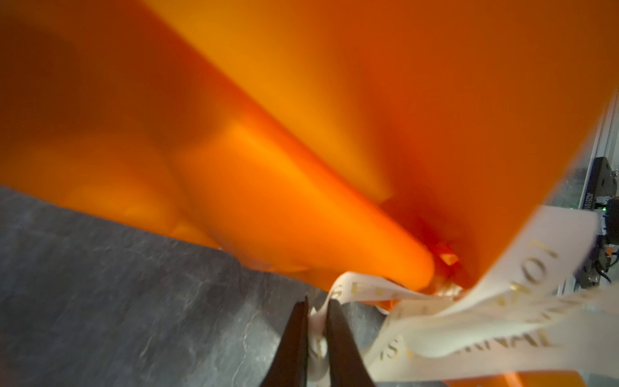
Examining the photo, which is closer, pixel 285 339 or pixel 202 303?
pixel 285 339

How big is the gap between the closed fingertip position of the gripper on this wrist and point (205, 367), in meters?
0.063

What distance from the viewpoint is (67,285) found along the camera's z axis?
0.293ft

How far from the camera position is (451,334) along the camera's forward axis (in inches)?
3.36

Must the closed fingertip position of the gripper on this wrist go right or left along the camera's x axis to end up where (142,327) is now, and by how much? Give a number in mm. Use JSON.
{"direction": "left", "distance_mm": 77}

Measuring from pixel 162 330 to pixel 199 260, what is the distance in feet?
0.107

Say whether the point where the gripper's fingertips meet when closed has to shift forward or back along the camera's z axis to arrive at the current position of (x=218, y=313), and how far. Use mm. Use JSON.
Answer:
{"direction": "forward", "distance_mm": 18}

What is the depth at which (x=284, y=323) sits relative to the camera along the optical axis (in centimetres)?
12.6

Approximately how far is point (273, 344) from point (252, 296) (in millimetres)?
29

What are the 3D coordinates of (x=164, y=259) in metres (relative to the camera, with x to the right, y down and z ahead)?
(-0.071, 0.031, 0.103)

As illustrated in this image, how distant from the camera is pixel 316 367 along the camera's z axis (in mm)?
78

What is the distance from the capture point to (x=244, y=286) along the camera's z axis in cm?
11.8

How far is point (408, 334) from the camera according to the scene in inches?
3.65

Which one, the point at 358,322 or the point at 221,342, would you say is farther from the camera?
the point at 358,322

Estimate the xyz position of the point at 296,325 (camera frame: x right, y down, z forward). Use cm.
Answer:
(-0.6, 4.4, 7.6)

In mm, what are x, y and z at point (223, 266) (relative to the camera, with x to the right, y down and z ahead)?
(-47, 37, 114)

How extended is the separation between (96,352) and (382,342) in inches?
4.93

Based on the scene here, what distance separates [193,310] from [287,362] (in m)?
0.069

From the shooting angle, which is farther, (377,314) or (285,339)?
(377,314)

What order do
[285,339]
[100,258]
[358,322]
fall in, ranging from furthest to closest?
[358,322]
[100,258]
[285,339]

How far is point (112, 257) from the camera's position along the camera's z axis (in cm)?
9.6

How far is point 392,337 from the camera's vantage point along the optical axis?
0.098 m

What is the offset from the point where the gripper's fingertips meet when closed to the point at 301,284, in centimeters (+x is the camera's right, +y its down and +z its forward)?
(-0.6, 0.2, 3.7)

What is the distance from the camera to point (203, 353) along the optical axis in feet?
0.355

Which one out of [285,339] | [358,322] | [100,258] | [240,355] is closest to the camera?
[285,339]

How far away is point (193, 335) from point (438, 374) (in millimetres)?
115
